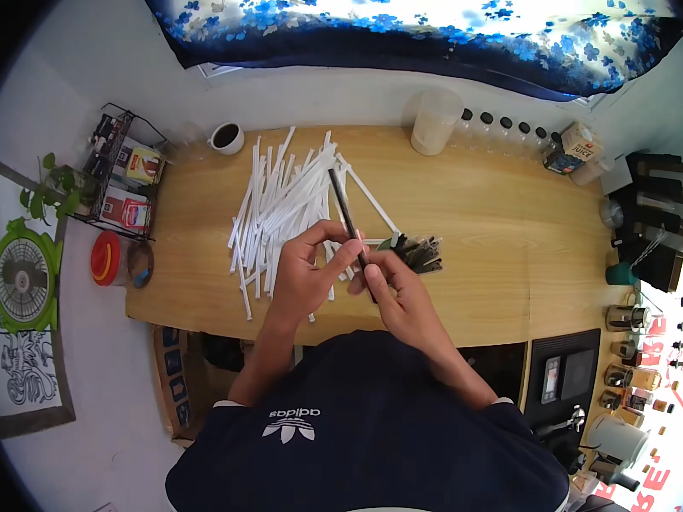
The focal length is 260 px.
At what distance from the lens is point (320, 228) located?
28.9 cm

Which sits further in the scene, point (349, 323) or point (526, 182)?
point (526, 182)

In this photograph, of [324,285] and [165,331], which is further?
[165,331]

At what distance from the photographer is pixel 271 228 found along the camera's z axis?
581 mm

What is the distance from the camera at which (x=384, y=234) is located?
0.58 meters

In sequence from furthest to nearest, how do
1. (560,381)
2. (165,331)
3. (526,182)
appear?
1. (165,331)
2. (526,182)
3. (560,381)

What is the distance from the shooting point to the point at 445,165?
0.60m

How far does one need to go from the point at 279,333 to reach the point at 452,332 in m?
0.39

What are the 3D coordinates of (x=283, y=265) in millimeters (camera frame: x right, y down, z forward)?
(-65, 11, 290)

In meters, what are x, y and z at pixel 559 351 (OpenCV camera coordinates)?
(0.552, 0.241, 0.460)

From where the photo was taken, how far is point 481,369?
114.9 cm

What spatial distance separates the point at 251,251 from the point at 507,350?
4.440ft

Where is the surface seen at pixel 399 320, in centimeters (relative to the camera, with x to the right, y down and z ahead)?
(6.5, 7.3, 28.8)

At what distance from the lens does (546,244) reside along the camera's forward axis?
1.747 ft

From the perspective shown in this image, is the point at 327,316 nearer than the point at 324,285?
No

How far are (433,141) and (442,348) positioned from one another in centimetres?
47.3

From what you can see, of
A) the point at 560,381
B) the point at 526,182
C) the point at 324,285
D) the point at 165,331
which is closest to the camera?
the point at 324,285

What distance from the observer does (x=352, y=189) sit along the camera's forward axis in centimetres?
59.5

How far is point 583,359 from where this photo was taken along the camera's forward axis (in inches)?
17.36

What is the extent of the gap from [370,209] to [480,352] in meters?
1.05

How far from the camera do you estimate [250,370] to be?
333mm

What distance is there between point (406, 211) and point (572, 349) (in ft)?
1.93

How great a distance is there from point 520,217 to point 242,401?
28.34 inches
